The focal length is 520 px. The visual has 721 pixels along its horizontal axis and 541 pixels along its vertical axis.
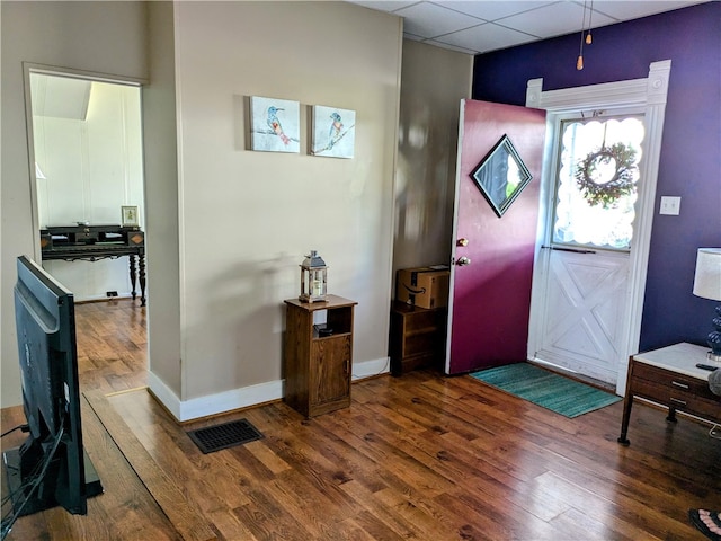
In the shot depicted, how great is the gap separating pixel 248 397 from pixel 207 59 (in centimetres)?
203

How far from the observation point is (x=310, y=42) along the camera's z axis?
128 inches

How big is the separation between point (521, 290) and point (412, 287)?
0.90 meters

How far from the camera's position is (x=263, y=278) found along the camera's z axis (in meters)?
3.27

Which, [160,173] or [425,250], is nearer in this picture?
[160,173]

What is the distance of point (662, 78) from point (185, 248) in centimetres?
317

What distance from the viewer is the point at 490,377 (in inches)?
157

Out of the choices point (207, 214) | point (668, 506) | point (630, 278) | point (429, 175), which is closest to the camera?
point (668, 506)

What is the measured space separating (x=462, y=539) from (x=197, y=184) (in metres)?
2.23

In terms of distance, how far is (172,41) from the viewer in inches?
110

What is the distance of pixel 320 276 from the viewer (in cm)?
329

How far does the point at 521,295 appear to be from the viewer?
4.26 metres

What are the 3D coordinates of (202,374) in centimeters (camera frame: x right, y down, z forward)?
(-95, 62, 311)

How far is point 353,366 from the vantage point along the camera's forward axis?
378 cm

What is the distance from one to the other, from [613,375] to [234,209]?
298cm

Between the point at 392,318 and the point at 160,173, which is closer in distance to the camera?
the point at 160,173

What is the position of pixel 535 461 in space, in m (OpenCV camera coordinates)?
(0.93, 1.01, 2.75)

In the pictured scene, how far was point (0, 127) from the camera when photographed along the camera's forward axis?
2.71 metres

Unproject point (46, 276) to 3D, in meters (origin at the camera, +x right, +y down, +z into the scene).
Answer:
(-0.69, 0.01, 1.14)

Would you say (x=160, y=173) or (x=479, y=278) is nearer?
(x=160, y=173)

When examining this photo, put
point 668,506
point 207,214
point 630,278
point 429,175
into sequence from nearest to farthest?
1. point 668,506
2. point 207,214
3. point 630,278
4. point 429,175

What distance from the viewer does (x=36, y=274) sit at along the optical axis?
115cm

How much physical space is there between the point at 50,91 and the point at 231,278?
12.1 ft
